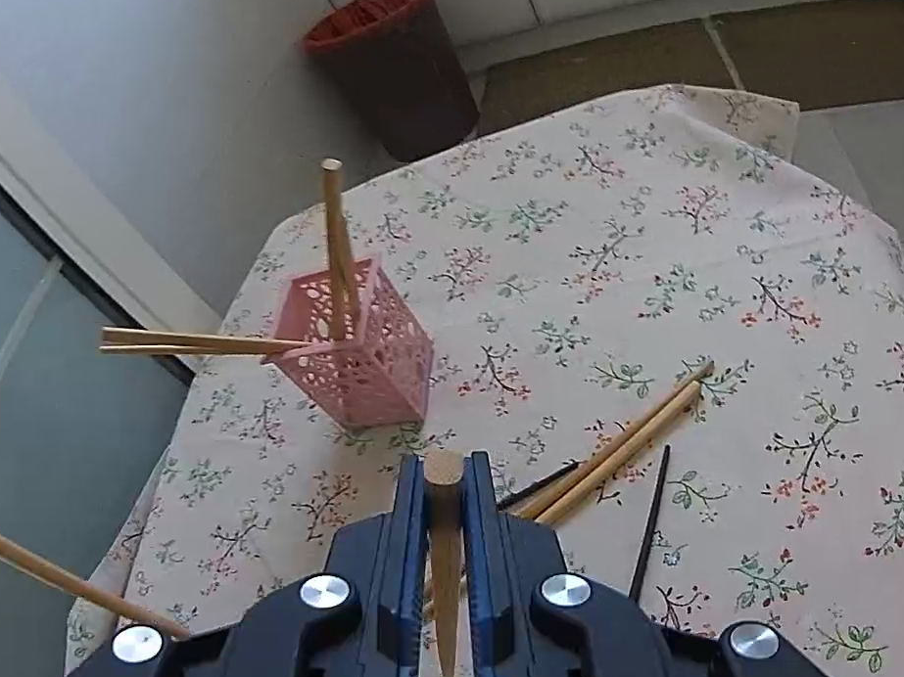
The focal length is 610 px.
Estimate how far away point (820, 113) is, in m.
0.791
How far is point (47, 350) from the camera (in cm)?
44.9
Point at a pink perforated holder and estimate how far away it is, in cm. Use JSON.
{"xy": [365, 381], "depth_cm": 39.1}
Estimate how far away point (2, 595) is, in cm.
34.8
